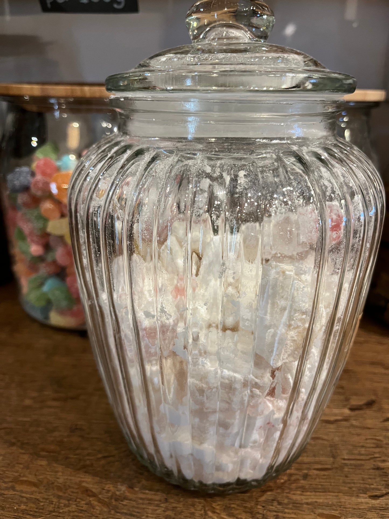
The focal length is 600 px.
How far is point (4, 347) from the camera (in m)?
0.52
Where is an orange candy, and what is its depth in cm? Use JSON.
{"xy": [60, 185], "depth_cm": 48.0}
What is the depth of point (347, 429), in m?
0.42
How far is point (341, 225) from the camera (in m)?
0.30
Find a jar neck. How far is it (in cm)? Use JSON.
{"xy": [226, 118], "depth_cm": 30.0}
